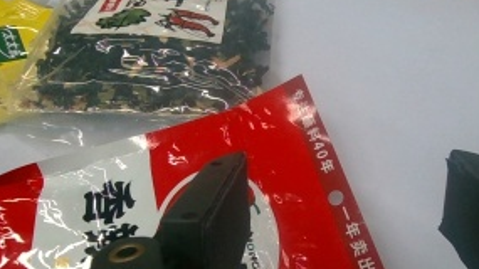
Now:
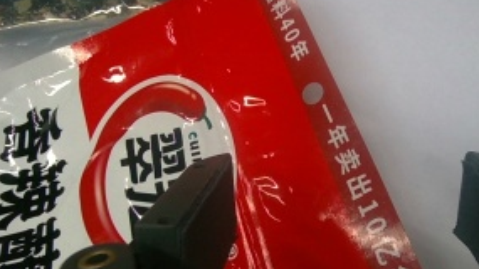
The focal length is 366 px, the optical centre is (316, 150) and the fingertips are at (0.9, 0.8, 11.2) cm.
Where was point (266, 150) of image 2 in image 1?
[300, 234]
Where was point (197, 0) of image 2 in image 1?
[249, 115]
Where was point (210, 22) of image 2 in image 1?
[260, 134]
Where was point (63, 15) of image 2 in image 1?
[136, 108]
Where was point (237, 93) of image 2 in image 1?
[280, 190]
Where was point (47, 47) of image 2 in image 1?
[124, 133]
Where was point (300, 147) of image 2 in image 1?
[325, 235]
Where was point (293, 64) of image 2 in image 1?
[322, 175]
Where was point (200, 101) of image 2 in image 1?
[251, 192]
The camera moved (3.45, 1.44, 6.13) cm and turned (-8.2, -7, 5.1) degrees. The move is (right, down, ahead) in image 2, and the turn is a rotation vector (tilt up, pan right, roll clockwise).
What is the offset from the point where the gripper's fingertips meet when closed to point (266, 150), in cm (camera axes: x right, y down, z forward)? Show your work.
Same point in image 1: (300, 234)
Lens distortion: small
With the camera's turn undone = (300, 234) rotated by (8.2, 7, -5.1) degrees = (350, 180)
Shift in x = 350 - 266 = 84 px
Pixels from centre = 350 - 316 = 34 px
Depth = (focal length * move right - pixels from centre * move ahead) / shift = (366 * 3.45 - 34 * 6.13) / 84 = (1262.7 - 208.42) / 84 = 1054.28 / 84 = 12.6 cm
Right of the camera = (x - centre x) * depth / focal length = (266 - 316) * 12.6 / 366 = -1.7 cm
Down from the camera = (y - centre y) * depth / focal length = (150 - 150) * 12.6 / 366 = 0.0 cm
From the fingertips = (right, down, depth) - fingertips = (-1.7, 0.0, 12.6) - (0.9, 0.8, 11.2) = (-2.6, -0.8, 1.4) cm
If I closed now, would that point be between the fingertips? maybe
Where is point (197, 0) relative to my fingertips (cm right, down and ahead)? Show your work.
Same point in image 1: (249, 115)
Lens distortion: small
With the camera's turn undone = (249, 115) rotated by (8.2, 7, -5.1) degrees = (288, 66)
Shift in x = 288 - 197 = 91 px
Pixels from centre = 288 - 316 = -28 px
Depth = (focal length * move right - pixels from centre * move ahead) / shift = (366 * 3.45 - (-28) * 6.13) / 91 = (1262.7 - (-171.64)) / 91 = 1434.34 / 91 = 15.8 cm
Right of the camera = (x - centre x) * depth / focal length = (197 - 316) * 15.8 / 366 = -5.1 cm
Down from the camera = (y - centre y) * depth / focal length = (0 - 150) * 15.8 / 366 = -6.5 cm
From the fingertips = (right, down, depth) - fingertips = (-5.1, -6.5, 15.8) - (0.9, 0.8, 11.2) = (-6.0, -7.3, 4.6) cm
If I closed now, would that point be between the fingertips? no
